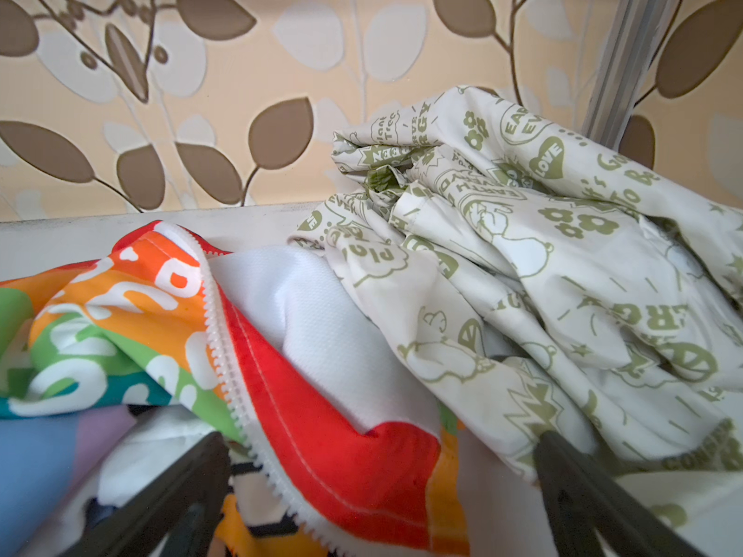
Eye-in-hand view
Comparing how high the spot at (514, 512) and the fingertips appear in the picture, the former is lower.
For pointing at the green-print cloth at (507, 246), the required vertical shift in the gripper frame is up.
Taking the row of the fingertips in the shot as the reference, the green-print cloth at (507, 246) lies above it.
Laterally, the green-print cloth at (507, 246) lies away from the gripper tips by 2.5 inches right.
